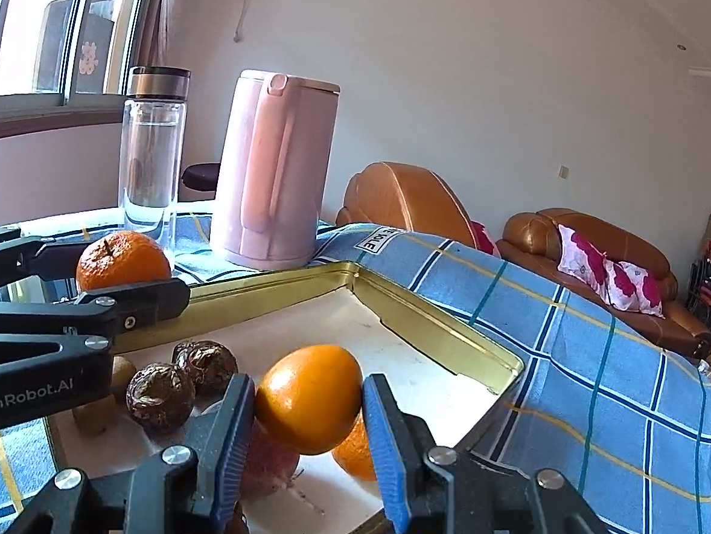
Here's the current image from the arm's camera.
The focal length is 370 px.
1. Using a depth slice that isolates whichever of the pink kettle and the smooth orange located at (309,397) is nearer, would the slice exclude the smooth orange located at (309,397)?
no
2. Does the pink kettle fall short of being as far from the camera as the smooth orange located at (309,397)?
no
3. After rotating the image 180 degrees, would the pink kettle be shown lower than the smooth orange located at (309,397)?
yes
